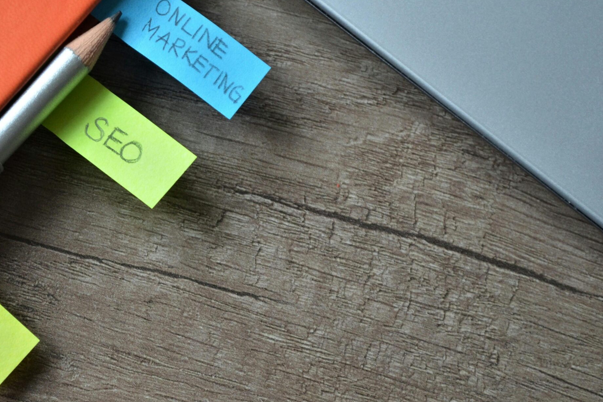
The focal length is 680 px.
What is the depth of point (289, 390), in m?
0.184
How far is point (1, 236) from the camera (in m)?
0.184
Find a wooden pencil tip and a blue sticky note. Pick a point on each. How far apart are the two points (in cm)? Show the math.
Wooden pencil tip: at (94, 41), depth ≈ 16.5 cm
Blue sticky note: at (183, 41), depth ≈ 17.5 cm
Difference in the image plane ≈ 2.1 cm
Depth difference = 17.5 − 16.5 = 1.0 cm
Distance = √(difference in the image plane² + depth difference²) = √(2.1² + 1.0²) = 2.3 cm
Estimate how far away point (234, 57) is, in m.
0.175
